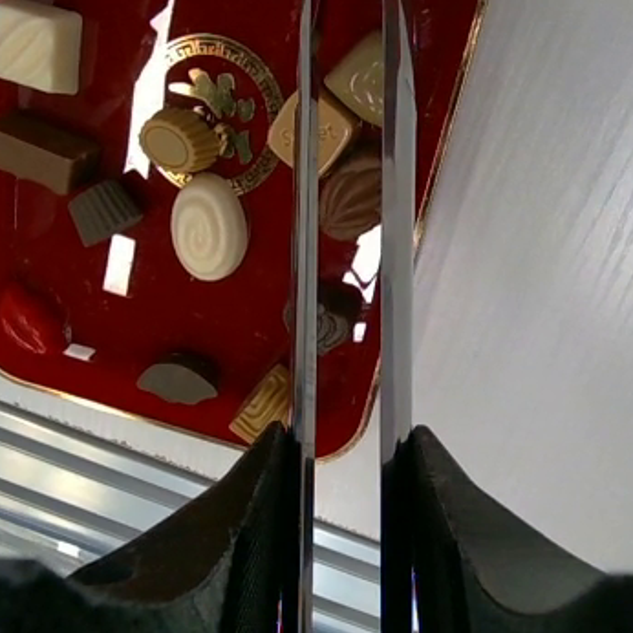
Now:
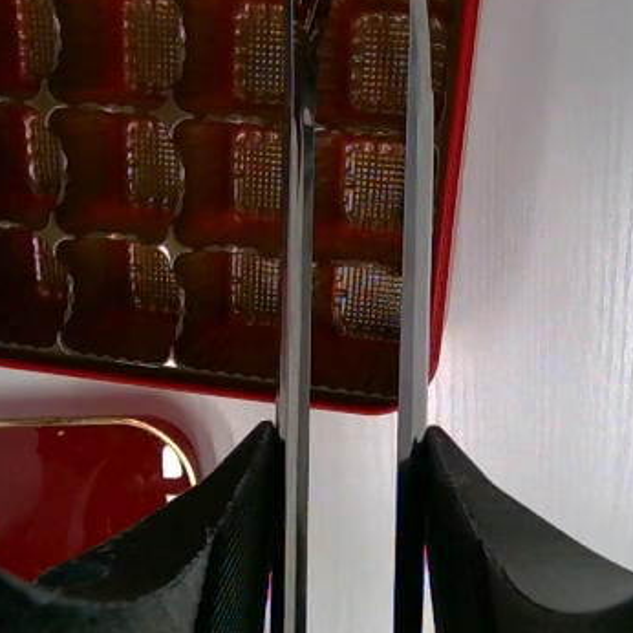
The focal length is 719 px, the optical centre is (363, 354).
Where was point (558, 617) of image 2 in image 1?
on the gripper
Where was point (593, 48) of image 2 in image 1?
out of view
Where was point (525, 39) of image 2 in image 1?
out of view
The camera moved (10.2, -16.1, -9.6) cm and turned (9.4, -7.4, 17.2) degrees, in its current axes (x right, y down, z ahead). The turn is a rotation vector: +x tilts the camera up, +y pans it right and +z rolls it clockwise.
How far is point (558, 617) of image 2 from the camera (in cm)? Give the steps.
Same point in image 1: it moves with the camera, so can't triangulate
Depth by eye ≈ 4.3 cm
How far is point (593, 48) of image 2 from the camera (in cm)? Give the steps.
Same point in image 1: out of view, so can't triangulate
Depth by eye ≈ 24.0 cm
